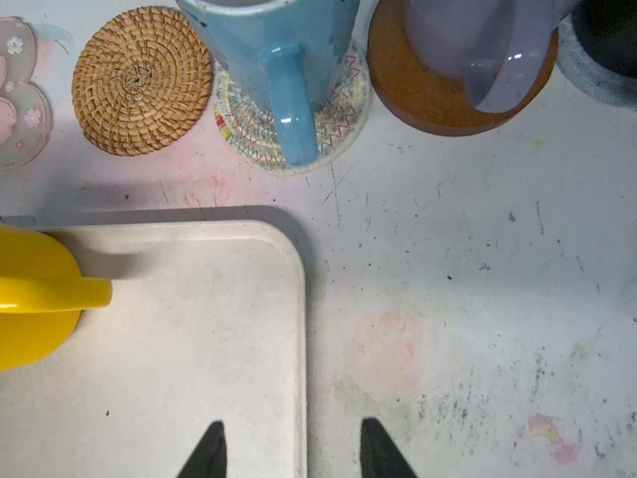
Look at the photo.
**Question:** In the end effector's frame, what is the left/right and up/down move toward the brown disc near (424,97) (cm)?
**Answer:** The gripper should go 8.3 cm right and 6.9 cm up.

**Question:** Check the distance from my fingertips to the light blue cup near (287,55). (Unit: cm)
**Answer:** It measures 12.6 cm.

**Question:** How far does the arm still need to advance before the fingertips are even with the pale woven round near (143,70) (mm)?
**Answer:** Around 212 mm forward.

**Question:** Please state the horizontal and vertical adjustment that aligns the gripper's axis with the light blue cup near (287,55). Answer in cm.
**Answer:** Shift 0.1 cm left and 8.9 cm up.

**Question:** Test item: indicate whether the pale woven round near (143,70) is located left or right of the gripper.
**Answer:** Hmm, left.

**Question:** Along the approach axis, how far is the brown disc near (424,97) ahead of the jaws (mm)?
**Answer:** 161 mm in the pointing direction.

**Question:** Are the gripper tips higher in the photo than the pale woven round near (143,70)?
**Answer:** No.

